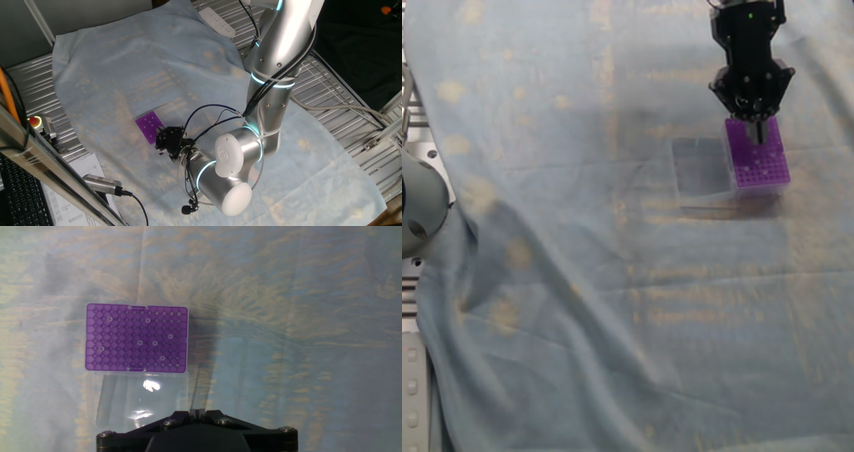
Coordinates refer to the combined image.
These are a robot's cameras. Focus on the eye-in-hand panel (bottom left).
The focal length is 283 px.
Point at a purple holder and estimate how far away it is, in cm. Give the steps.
Location: (136, 338)
Edges: (86, 337), (187, 340)
Span in pixels = √((187 − 86)² + (340 − 337)²) = 101 px
Actual span ≈ 12.0 cm
Depth = focal length × actual span ÷ span in pixels = 283 × 12.0 ÷ 101 = 33.6 cm
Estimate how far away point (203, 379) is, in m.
0.387
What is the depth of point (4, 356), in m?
0.382
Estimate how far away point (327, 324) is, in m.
0.386
